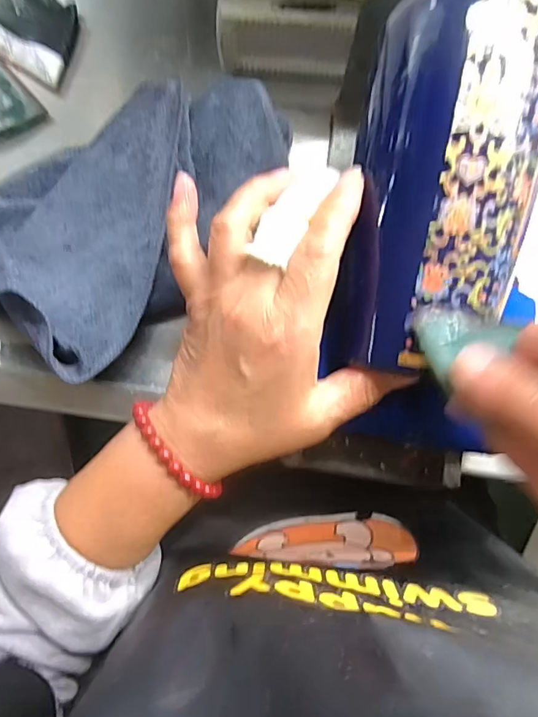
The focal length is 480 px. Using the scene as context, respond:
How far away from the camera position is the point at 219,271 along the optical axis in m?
0.230

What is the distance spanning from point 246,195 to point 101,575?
0.679 feet

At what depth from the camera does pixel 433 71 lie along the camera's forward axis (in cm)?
22.8

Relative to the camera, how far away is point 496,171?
0.690 feet

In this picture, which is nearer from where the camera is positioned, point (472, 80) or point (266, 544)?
point (472, 80)

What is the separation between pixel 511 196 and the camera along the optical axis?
21.4cm

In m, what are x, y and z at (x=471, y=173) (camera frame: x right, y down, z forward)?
(0.081, -0.074, 0.209)

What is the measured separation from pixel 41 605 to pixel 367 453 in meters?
0.205

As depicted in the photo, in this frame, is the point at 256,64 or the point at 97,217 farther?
the point at 256,64

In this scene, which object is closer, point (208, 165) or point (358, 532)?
point (208, 165)

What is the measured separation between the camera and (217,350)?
22.7cm

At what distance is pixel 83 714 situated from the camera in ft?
0.532

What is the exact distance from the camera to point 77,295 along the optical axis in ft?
0.972

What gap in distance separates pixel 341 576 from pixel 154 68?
37.3 cm

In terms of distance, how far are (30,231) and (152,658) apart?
25.7 cm

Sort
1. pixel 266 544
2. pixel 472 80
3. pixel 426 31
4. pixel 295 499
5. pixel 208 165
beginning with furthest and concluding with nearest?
pixel 295 499, pixel 266 544, pixel 208 165, pixel 426 31, pixel 472 80

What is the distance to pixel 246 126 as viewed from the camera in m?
0.300

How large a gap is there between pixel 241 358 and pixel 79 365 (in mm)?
132

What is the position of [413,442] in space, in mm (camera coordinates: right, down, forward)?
(88, 53, 299)

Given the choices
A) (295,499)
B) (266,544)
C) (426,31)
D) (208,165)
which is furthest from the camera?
(295,499)

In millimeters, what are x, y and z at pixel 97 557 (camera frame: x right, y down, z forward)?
(-90, 105, 237)

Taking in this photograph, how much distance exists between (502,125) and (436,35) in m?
0.056

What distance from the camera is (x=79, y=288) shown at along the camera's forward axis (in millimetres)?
298
